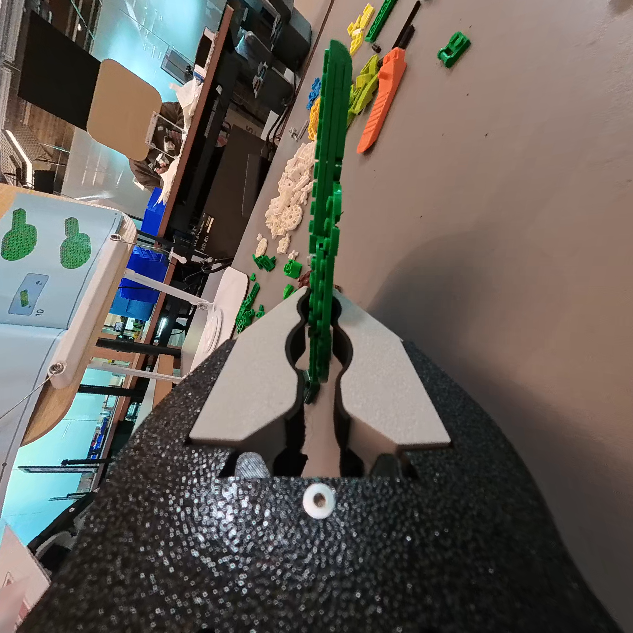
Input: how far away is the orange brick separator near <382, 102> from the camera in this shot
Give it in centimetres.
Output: 20.0 cm.
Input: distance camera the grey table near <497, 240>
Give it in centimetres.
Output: 11.0 cm.
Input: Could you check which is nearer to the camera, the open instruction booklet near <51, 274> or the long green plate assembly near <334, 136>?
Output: The long green plate assembly.
